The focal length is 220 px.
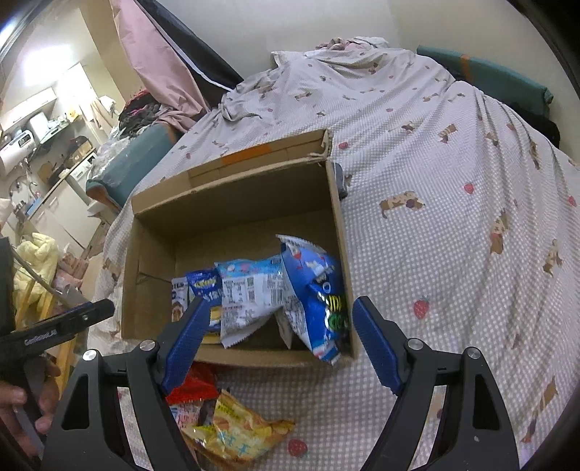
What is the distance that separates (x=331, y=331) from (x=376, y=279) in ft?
0.44

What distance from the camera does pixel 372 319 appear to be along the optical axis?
89mm

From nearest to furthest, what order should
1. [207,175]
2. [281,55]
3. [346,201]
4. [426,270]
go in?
[426,270] → [346,201] → [207,175] → [281,55]

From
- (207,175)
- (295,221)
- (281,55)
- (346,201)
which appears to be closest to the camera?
(295,221)

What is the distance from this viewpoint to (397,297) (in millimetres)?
231

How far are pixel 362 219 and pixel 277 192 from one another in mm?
146

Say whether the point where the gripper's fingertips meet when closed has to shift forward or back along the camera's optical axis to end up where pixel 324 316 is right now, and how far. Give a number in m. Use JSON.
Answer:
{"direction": "forward", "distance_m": 0.028}

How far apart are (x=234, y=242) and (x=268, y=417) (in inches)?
9.42

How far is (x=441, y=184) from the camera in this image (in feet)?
0.94

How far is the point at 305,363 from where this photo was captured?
154mm

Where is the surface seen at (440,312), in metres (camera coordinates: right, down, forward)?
(0.182, 0.082, 0.198)

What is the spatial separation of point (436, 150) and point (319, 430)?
481mm

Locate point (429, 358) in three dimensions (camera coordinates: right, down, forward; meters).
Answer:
(0.055, 0.043, 0.061)

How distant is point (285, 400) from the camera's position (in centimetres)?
19.5

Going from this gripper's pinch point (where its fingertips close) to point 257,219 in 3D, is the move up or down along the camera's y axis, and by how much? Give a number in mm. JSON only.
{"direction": "up", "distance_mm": 67}

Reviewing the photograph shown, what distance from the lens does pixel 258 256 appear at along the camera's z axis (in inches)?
11.91

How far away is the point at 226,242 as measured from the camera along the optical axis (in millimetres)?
327

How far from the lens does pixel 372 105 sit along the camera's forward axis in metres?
0.52

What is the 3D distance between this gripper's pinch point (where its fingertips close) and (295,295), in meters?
0.04

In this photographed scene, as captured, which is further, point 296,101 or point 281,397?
point 296,101

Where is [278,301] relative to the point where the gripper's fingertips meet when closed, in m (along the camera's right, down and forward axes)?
(-0.003, 0.021, 0.078)

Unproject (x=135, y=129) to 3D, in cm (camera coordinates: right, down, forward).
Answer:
(-61.8, -47.5, 71.3)

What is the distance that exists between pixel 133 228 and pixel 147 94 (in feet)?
3.11

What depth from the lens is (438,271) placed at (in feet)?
0.73

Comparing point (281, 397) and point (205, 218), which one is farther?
point (205, 218)

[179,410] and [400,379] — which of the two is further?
[179,410]

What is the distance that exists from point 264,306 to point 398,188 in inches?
11.04
